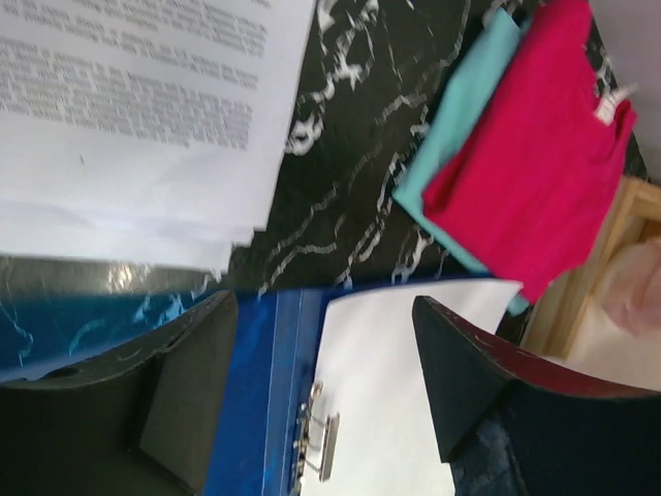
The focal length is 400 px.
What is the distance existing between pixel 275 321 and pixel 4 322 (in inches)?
6.09

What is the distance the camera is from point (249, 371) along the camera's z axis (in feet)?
0.964

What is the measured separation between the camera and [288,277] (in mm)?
286

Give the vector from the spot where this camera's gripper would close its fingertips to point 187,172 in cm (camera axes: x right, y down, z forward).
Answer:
(-7.8, -6.3, 7.3)

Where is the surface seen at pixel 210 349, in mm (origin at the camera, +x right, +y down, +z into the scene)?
(-35, 28, 114)

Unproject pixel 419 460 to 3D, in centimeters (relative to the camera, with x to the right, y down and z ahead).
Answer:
(10.3, 24.4, 46.7)

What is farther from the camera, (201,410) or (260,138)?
(260,138)

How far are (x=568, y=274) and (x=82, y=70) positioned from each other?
492 mm

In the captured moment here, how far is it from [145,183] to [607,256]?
0.465 metres

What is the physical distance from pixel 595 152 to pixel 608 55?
12.1 cm

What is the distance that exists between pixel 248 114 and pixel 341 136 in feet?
0.225

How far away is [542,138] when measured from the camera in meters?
0.331

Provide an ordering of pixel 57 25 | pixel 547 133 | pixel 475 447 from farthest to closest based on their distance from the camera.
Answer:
pixel 547 133
pixel 57 25
pixel 475 447

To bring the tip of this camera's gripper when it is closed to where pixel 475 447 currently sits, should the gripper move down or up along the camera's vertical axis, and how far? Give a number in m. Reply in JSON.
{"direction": "down", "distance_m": 0.024}

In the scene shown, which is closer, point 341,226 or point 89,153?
point 89,153

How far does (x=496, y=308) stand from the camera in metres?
0.400

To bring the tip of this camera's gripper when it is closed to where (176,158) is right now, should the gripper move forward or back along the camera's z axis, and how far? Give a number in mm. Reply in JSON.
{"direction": "forward", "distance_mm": 67}

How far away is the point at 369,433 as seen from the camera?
397 mm

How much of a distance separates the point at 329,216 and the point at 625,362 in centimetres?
38.1

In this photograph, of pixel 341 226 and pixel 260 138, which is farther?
pixel 341 226

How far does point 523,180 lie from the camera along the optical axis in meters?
0.336

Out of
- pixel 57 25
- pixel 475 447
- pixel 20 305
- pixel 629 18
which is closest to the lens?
pixel 475 447

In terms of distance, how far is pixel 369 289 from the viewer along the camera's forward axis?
331mm

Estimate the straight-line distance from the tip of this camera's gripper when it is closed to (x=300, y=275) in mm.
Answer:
143

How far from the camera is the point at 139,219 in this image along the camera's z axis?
0.217 m

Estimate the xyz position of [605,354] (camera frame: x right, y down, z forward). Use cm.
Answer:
(30.7, 11.6, 44.7)

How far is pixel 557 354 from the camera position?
1.527ft
